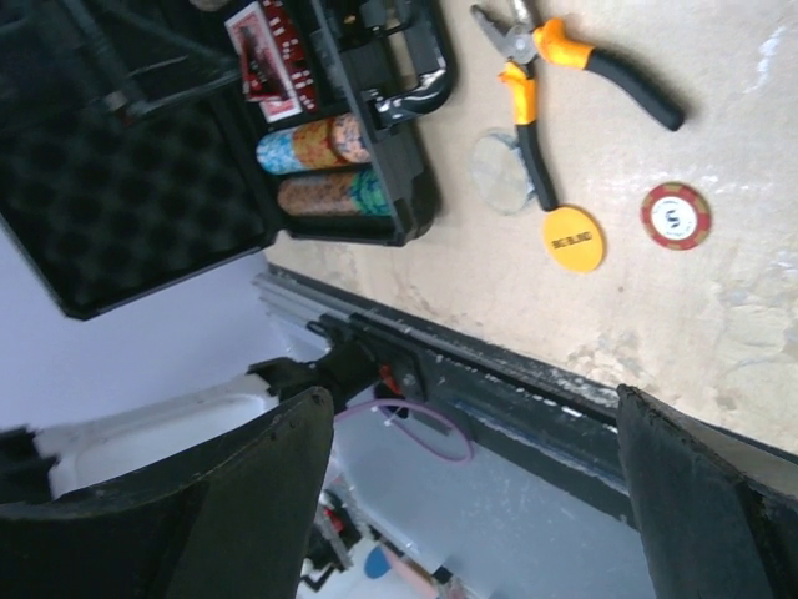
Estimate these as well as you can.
[request] Does the hand's line of travel pass the pliers at a distance of 2 cm or less? Yes or no?
[reply] No.
[request] What's the straight-line gap from fingertip to the yellow disc? Reply in plain English.
[reply] 23.6 cm.
[request] Along the approach direction, how far must the gripper still advance to reach the pliers? Reply in plain English.
[reply] 23.1 cm.
